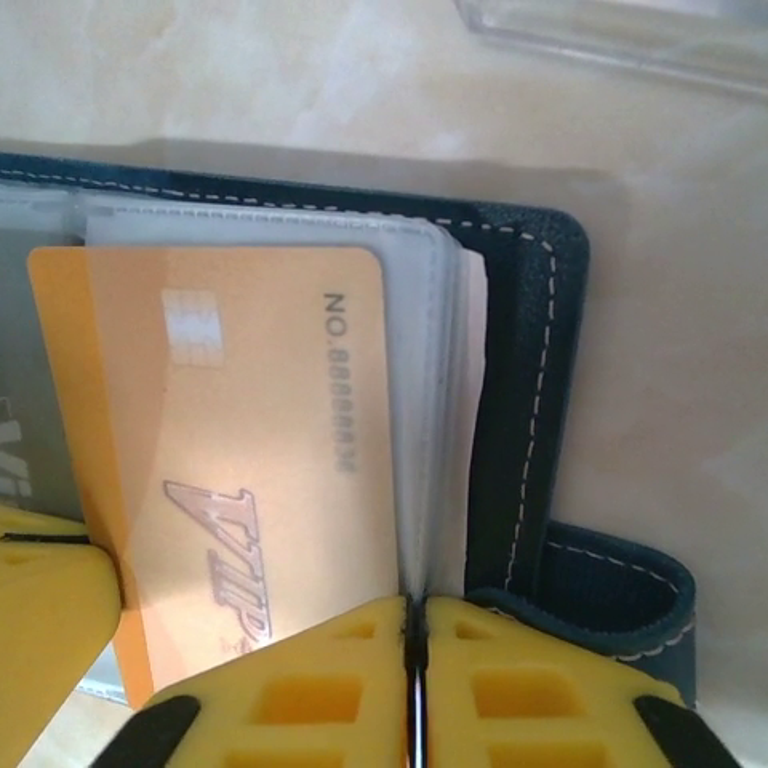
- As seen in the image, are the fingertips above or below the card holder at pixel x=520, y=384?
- The fingertips appear below the card holder at pixel x=520, y=384 in the image.
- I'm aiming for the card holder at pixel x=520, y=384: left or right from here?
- Should be right.
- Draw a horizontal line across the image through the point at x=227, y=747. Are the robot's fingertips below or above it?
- The robot's fingertips appear above the point at x=227, y=747 in the image.
